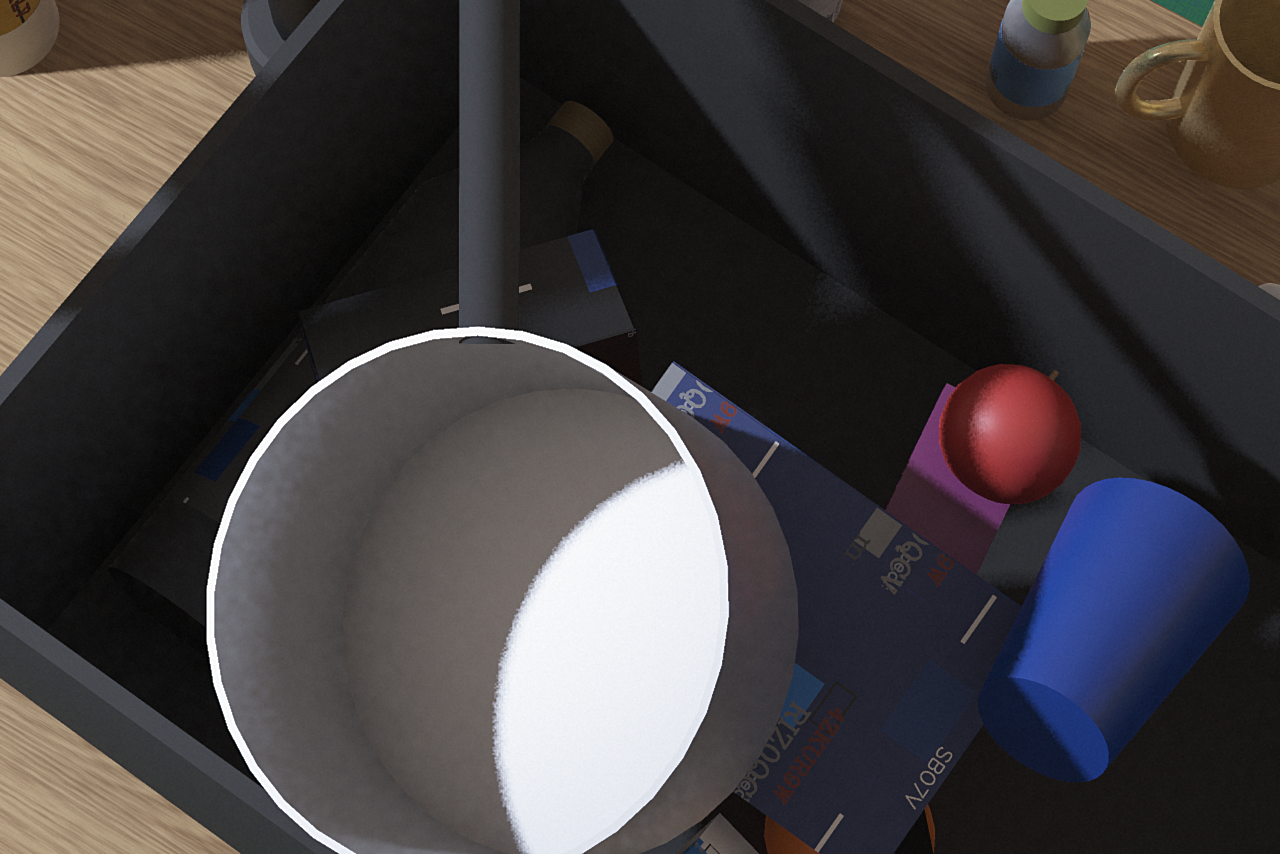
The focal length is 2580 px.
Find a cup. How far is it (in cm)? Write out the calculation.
Pixel: (1110, 626)
Endpoints: (998, 744), (1198, 504)
Span in the image = sqrt((1198 - 998)^2 + (744 - 504)^2) = 312 px
Real span ≈ 12.1 cm
Distance = focal length * real span / span in the image = 2580 * 12.1 / 312 = 100.1 cm
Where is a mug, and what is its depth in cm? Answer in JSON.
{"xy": [1220, 94], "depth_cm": 122.6}
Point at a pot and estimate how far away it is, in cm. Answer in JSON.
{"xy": [497, 573], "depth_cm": 103.8}
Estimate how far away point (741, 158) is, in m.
1.221
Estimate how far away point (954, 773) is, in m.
1.187
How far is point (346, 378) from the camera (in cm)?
95.2
